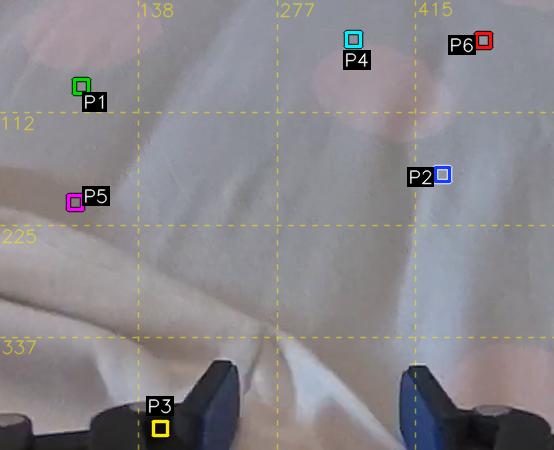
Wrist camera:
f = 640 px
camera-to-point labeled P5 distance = 235 millimeters
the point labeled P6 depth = 348 millimeters
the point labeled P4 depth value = 330 millimeters
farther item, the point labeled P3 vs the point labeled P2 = The point labeled P2
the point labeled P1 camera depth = 278 millimeters
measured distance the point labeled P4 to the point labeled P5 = 175 millimeters
